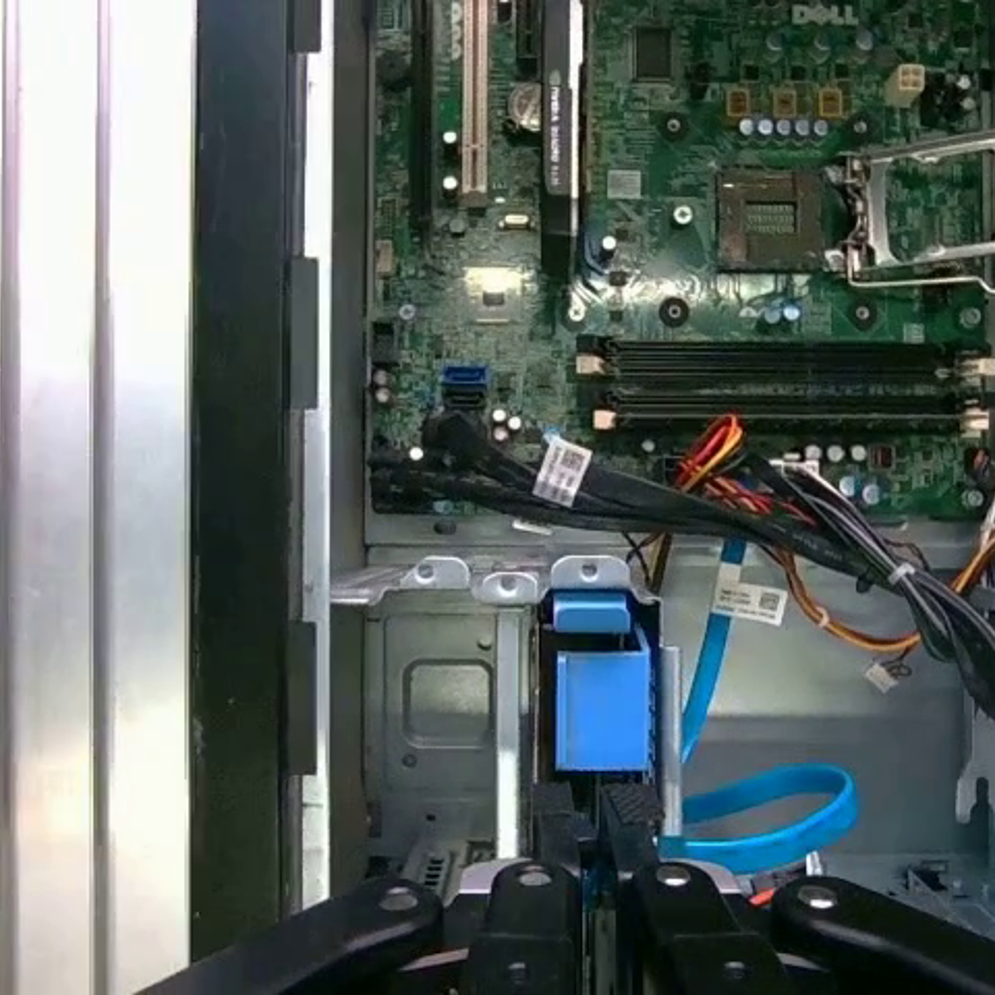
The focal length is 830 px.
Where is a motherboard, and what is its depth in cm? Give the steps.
Pixel: (627, 229)
Edge pixels: (372, 259), (971, 259)
Size in the image = 971 - 372 = 599 px
Real size ≈ 22.9 cm
Depth = focal length * real size / size in the image = 830 * 22.9 / 599 = 31.7 cm
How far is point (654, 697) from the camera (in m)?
0.190
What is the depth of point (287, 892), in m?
0.168
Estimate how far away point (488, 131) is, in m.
0.321
